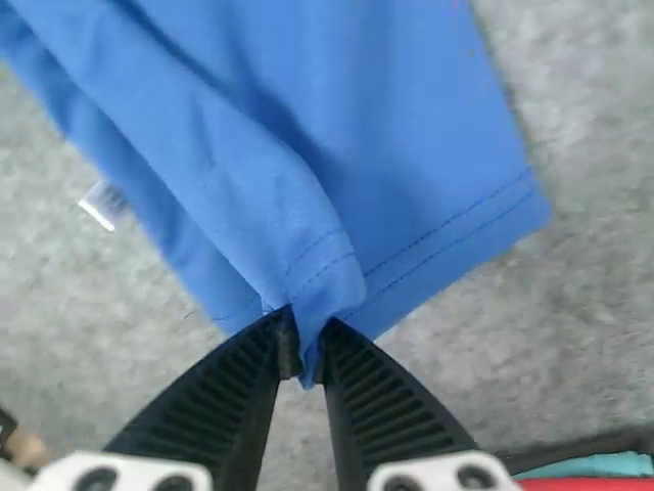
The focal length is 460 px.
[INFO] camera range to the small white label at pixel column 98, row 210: 168 mm
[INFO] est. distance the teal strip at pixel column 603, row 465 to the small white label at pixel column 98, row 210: 236 mm
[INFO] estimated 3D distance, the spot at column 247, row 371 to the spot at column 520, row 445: 181 mm
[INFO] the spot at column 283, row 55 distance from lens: 146 mm
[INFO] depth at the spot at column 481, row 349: 204 mm
